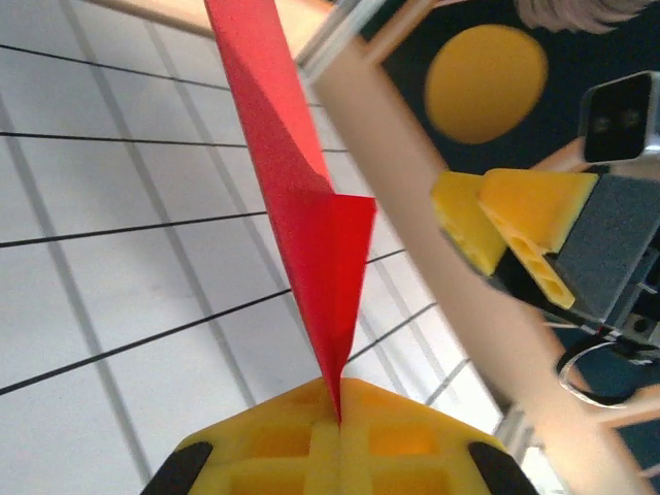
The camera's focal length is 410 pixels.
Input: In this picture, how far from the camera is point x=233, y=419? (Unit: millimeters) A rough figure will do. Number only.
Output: 72
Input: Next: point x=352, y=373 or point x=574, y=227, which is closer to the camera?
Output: point x=574, y=227
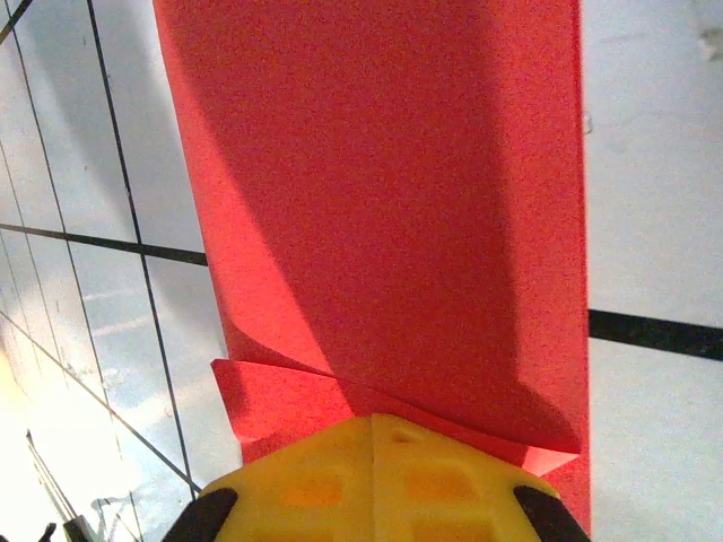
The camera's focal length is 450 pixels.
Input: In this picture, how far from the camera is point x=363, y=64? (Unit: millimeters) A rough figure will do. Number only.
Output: 72
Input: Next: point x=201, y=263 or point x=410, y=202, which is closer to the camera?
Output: point x=410, y=202
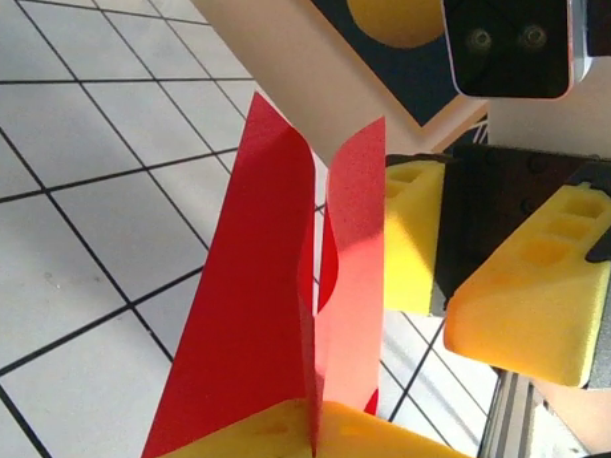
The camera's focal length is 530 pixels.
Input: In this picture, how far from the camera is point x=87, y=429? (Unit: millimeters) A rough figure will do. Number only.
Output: 280
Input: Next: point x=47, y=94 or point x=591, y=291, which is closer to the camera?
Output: point x=591, y=291
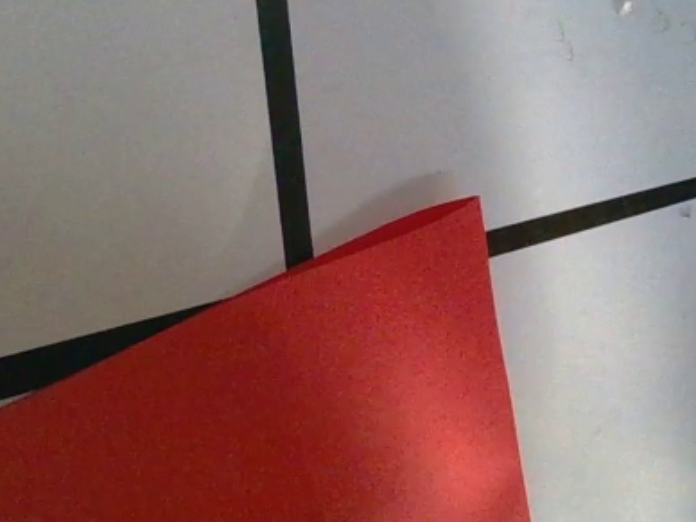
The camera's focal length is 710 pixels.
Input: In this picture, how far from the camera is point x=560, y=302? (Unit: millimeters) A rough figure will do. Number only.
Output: 115
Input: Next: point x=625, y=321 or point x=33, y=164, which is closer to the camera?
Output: point x=33, y=164
